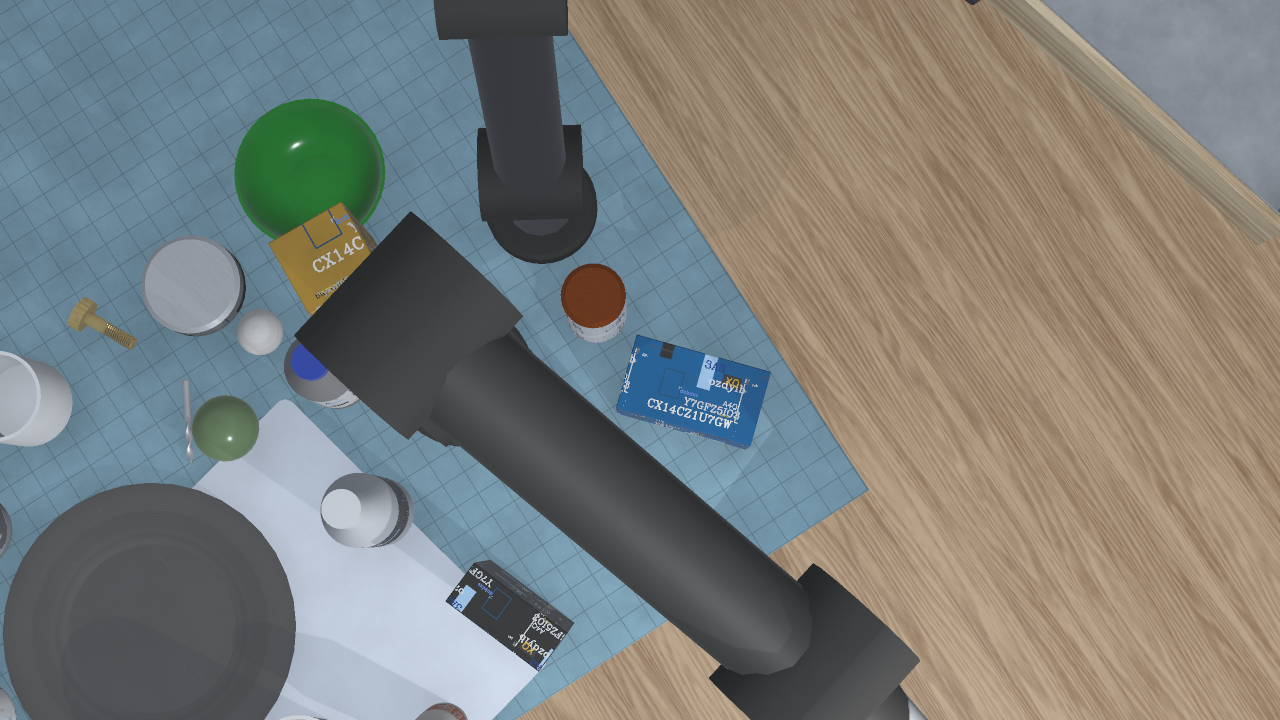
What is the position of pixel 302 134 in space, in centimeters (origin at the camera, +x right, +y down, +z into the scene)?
(-29.5, -19.7, 177.8)

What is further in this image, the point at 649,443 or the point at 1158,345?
the point at 1158,345

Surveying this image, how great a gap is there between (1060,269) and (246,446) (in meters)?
1.126

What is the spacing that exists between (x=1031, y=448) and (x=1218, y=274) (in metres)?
0.311

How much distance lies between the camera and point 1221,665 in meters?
2.412

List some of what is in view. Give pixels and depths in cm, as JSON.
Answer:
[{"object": "plate", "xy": [149, 612], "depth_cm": 174.9}, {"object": "can", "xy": [594, 302], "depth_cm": 164.4}]

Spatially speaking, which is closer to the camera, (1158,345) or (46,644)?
(46,644)

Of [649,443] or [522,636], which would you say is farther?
[649,443]

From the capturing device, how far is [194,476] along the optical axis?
69.47 inches

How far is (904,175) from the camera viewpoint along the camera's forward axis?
2461 mm

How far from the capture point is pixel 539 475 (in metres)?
1.222

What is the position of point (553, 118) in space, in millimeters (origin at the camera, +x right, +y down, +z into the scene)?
(-62, -173, 1457)

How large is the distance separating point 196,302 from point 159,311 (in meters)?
0.032

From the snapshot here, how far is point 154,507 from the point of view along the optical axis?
1.749 meters

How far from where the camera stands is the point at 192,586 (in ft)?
5.745

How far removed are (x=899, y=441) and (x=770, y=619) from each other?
1.190 metres

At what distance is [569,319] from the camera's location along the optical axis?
5.458 feet

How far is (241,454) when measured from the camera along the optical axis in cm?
173.0
